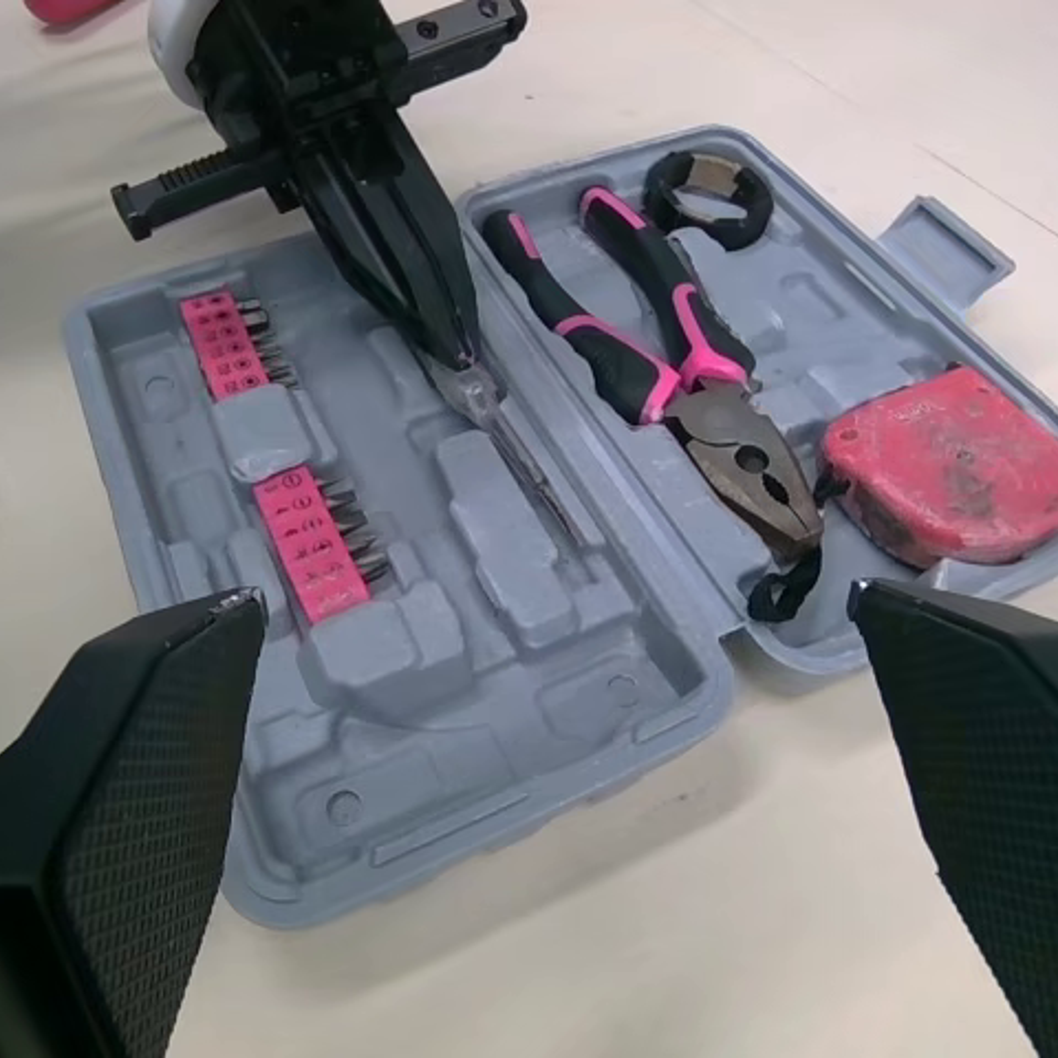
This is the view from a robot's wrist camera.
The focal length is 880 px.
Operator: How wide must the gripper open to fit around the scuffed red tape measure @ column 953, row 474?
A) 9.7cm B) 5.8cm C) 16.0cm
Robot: B)
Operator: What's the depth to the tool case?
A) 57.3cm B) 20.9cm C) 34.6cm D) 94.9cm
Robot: B)
